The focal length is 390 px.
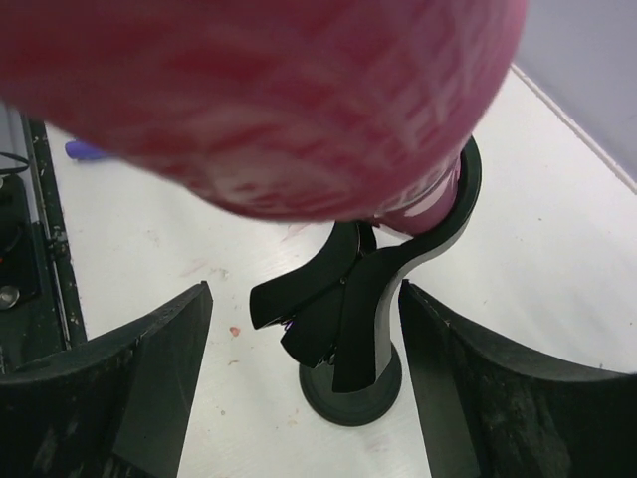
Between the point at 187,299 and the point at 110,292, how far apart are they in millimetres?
409

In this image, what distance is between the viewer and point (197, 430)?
40.2 centimetres

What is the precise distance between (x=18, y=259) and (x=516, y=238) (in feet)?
2.057

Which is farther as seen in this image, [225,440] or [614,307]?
[614,307]

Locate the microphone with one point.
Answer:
[279, 100]

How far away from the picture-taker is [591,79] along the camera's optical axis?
0.535 metres

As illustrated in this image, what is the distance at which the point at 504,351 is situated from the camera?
0.082m

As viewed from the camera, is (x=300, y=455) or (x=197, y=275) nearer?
(x=300, y=455)

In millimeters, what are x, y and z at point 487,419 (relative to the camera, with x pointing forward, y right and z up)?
(73, 32, -34)

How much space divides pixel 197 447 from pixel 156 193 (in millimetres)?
324

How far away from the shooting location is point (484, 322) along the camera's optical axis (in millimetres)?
445

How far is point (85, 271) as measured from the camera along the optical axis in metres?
0.484

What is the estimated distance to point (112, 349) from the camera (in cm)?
8.6

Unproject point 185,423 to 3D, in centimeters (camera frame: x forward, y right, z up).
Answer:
(12.1, -4.2, -5.7)

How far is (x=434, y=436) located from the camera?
107 mm

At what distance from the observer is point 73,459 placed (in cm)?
6.7

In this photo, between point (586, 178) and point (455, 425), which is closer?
point (455, 425)
